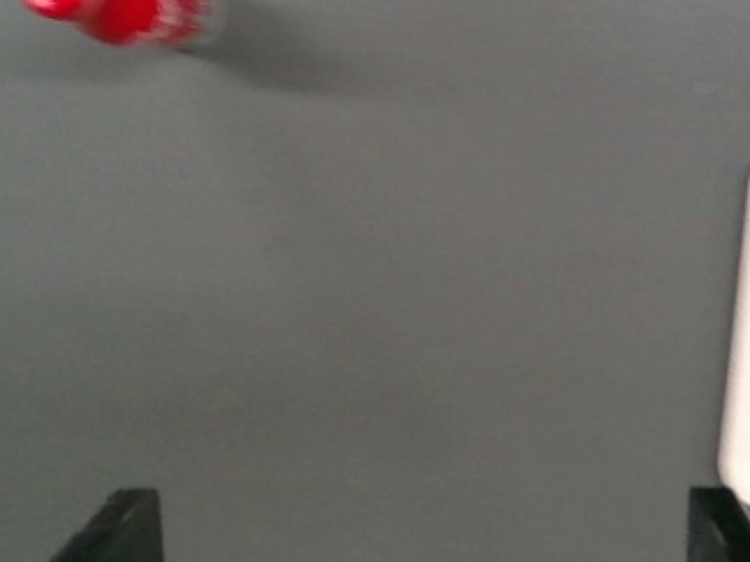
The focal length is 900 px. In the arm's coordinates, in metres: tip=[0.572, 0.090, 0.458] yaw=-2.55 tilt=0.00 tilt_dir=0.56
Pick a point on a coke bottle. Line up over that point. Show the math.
Coke bottle: at (116, 1)
Where the gripper would land: (460, 198)
Gap right in the picture ≈ -0.163 m
Gap up in the picture ≈ 0.117 m
Picture right, in the arm's axes = (cos(yaw), sin(yaw)) = (cos(-2.55), sin(-2.55)) = (-0.830, -0.558)
Picture up, in the arm's axes = (-sin(yaw), cos(yaw)) = (0.558, -0.830)
Move = gap right * picture right + gap up * picture up = -0.163 * (-0.830, -0.558) + 0.117 * (0.558, -0.830) = (0.201, -0.006) m
New position = tip + move = (0.572, 0.090) + (0.201, -0.006) = (0.773, 0.084) m
Length of the move = sqrt(0.201^2 + (-0.006)^2) = 0.201 m
Lined up already (within 0.02 m)? 0.201 >= 0.02, so no
